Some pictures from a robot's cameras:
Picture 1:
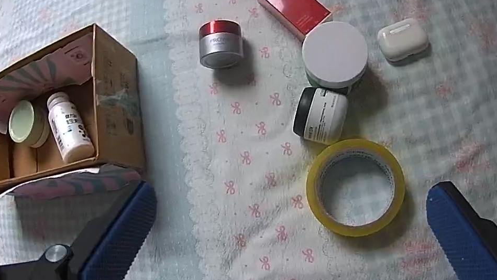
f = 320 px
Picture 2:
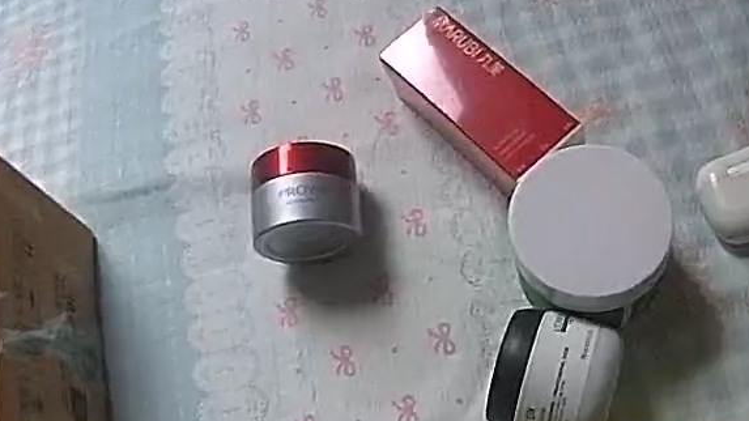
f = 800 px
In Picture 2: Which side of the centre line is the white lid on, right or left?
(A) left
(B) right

(B)

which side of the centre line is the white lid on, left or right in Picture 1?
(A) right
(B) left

(A)

